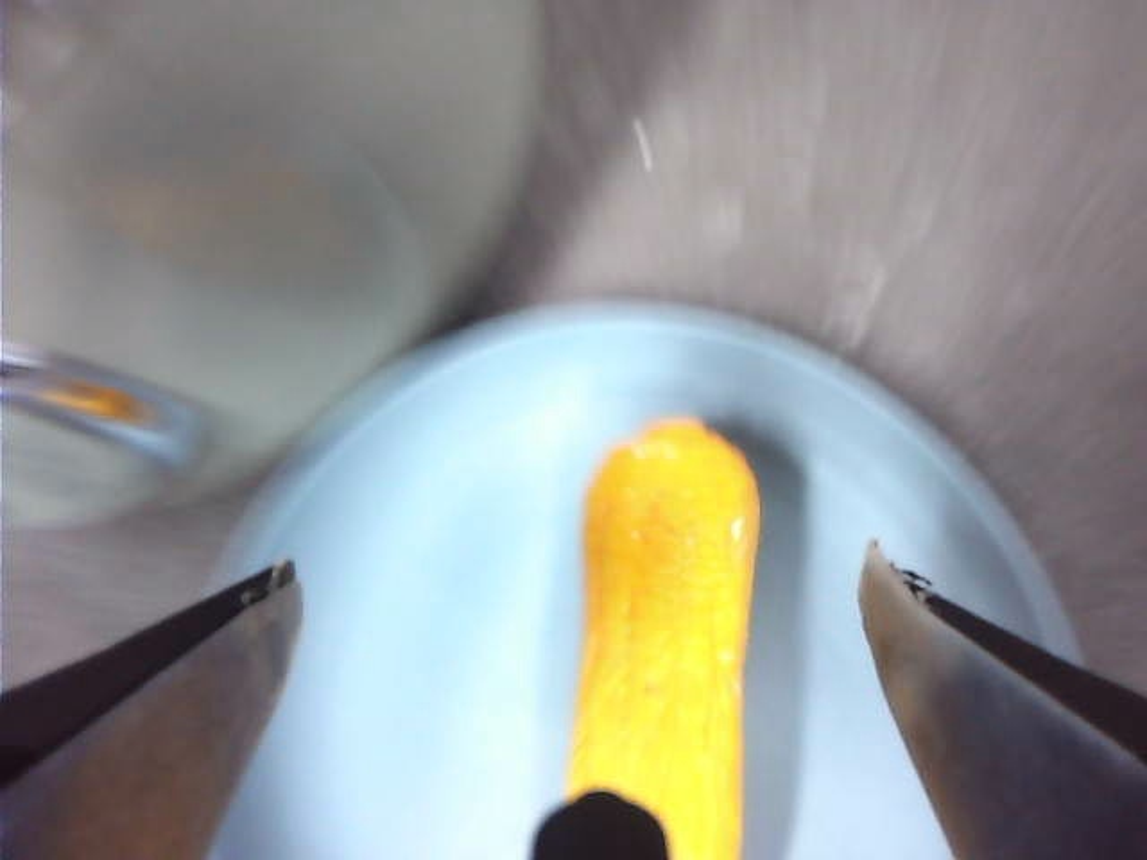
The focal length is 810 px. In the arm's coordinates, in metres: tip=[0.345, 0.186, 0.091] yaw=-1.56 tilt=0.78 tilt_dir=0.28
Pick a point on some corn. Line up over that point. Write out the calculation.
Corn: at (665, 610)
Spot straight below the gripper: (628, 614)
Gap right in the picture ≈ 0.008 m
Gap up in the picture ≈ 0.001 m
Picture right, in the arm's axes = (cos(yaw), sin(yaw)) = (cos(-1.56), sin(-1.56)) = (0.011, -1.000)
Picture up, in the arm's axes = (-sin(yaw), cos(yaw)) = (1.000, 0.011)
Move = gap right × picture right + gap up × picture up = 0.008 × (0.011, -1.000) + 0.001 × (1.000, 0.011) = (0.001, -0.008) m
Target = tip + move = (0.345, 0.186) + (0.001, -0.008) = (0.346, 0.178) m
Distance to move = √(0.001² + (-0.008)²) = 0.008 m
Already lined up (within 0.02 m)? 0.008 < 0.02, so yes
